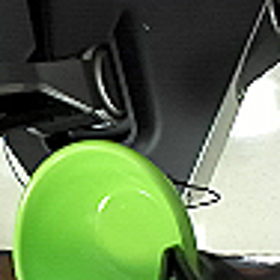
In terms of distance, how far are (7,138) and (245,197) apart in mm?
628

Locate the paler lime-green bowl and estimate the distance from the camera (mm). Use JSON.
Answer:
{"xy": [99, 215], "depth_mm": 193}

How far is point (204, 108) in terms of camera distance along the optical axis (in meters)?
0.405

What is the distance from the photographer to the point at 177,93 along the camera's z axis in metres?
0.421

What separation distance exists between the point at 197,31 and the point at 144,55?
0.090 metres

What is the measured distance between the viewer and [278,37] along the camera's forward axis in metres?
0.403

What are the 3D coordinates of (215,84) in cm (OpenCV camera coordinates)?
(11.2, -8.2, 39.6)

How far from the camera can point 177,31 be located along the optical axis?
41.1cm

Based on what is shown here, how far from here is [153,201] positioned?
182 mm

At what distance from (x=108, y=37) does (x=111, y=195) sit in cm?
30.3

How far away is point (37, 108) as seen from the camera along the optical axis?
1.202 ft

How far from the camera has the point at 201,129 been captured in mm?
410

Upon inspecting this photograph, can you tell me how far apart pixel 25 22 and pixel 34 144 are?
0.825ft

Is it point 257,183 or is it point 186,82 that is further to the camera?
point 257,183

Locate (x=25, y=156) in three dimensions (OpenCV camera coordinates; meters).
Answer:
(-0.256, 0.037, 0.607)

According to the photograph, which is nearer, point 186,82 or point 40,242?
point 40,242

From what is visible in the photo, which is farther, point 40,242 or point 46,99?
point 46,99

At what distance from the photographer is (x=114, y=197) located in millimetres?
192
